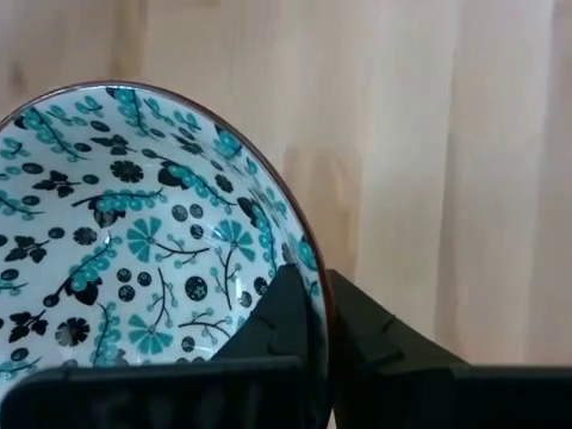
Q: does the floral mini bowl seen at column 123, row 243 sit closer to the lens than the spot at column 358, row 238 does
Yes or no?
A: yes
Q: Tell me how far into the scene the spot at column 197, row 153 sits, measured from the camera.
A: about 12.2 cm
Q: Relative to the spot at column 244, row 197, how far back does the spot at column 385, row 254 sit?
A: about 8.4 cm
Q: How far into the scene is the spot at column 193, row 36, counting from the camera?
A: about 22.2 cm
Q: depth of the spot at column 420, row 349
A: about 6.3 cm
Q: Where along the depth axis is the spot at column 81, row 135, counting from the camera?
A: about 12.5 cm
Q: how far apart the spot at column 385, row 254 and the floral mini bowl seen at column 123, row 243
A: about 13.4 cm
